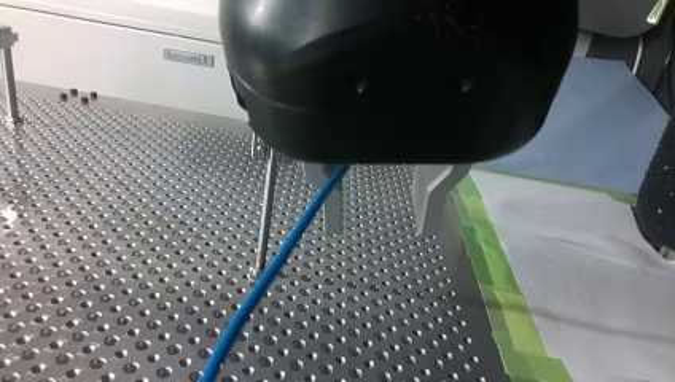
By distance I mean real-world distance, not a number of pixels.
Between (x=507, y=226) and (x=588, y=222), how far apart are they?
5.86 inches

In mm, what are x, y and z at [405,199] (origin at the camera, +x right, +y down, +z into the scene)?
(78, -8, 605)

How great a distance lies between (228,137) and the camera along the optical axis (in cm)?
68.7

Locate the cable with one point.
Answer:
(266, 274)

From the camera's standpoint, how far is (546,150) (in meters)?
0.901

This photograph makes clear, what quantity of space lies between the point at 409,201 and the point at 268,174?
27.0 centimetres

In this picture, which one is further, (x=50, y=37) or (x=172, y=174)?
(x=50, y=37)

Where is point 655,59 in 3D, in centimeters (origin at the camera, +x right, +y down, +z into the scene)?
(70.7, -33.2, 109.6)

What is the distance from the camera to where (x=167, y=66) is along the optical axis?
3.825 ft

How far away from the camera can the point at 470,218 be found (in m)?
0.592

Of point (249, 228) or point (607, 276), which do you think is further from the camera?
point (607, 276)

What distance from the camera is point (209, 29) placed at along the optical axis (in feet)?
3.937

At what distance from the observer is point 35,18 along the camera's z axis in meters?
1.112

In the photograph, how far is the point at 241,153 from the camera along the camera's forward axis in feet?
2.113

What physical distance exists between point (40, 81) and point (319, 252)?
1.072 m

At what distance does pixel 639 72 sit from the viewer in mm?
1145

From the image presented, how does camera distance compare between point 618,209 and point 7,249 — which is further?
point 618,209

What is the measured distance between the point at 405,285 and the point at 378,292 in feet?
0.103

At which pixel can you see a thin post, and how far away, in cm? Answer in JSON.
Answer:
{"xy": [265, 209], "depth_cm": 38.4}
